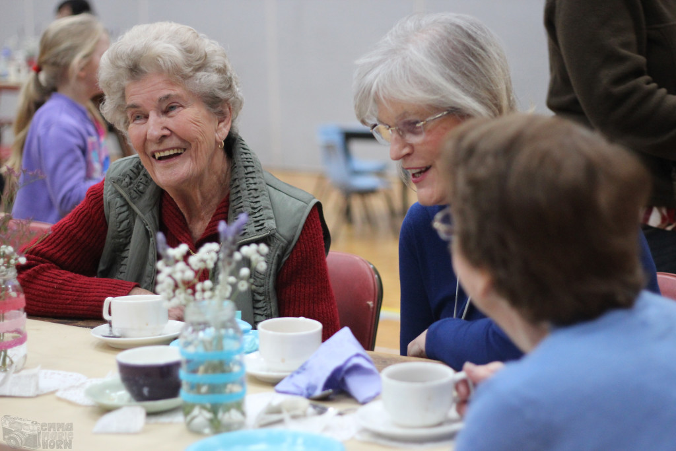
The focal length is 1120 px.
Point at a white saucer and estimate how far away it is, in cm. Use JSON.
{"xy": [391, 430], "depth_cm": 134.5}
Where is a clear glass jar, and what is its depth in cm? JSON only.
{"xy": [213, 368], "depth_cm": 137.2}
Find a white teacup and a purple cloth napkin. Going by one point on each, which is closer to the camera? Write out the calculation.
White teacup: pixel (418, 393), depth ~ 133.8 cm
Purple cloth napkin: pixel (335, 370), depth ~ 148.8 cm
Comparison: 133.8 < 148.8
Closer: white teacup
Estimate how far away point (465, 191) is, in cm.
117.5
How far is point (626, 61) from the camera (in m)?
2.135
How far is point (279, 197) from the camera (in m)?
2.105
